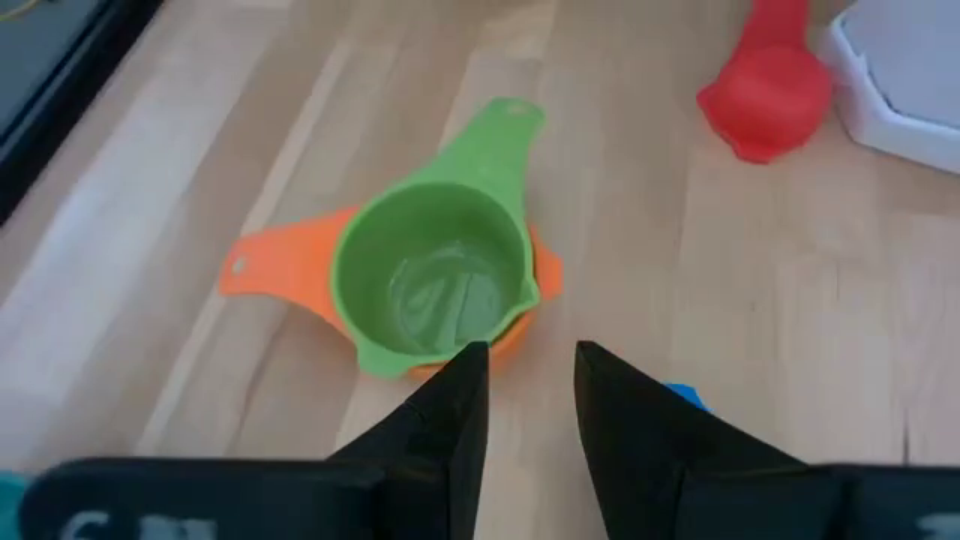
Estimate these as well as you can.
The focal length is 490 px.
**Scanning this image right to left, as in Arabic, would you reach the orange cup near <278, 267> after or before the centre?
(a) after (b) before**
a

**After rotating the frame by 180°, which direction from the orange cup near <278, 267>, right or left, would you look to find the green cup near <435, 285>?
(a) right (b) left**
b

